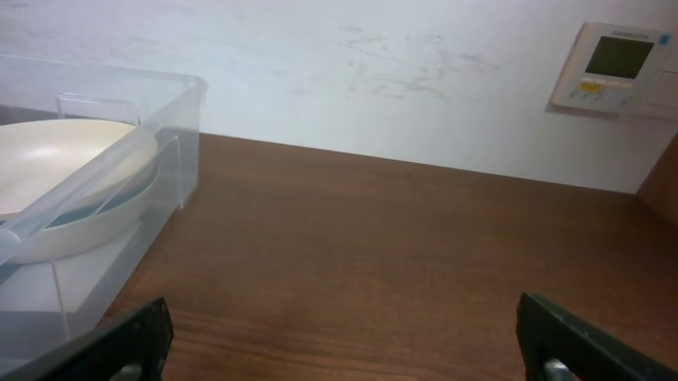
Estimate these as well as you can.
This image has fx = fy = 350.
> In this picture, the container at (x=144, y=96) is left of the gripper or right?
I'm going with left.
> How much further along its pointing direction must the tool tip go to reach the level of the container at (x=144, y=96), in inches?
14.0 inches more.
